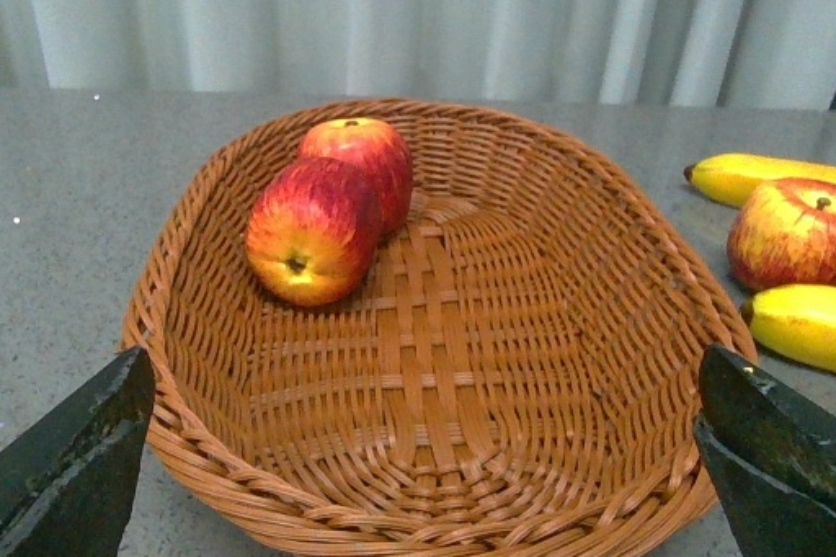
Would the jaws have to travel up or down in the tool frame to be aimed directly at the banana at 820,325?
Down

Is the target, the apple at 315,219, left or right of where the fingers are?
Left

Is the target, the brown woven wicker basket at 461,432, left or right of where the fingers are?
Right

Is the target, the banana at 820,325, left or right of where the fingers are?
Right

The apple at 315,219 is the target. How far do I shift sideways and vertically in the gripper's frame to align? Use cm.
Left 2.8 cm and down 8.4 cm

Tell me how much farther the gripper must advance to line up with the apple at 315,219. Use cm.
Approx. 18.9 cm

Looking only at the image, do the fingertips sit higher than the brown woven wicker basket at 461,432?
Yes

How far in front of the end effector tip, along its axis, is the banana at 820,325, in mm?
Approx. 168 mm

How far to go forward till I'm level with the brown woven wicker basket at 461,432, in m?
Approx. 0.114 m

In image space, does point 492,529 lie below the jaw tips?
Yes

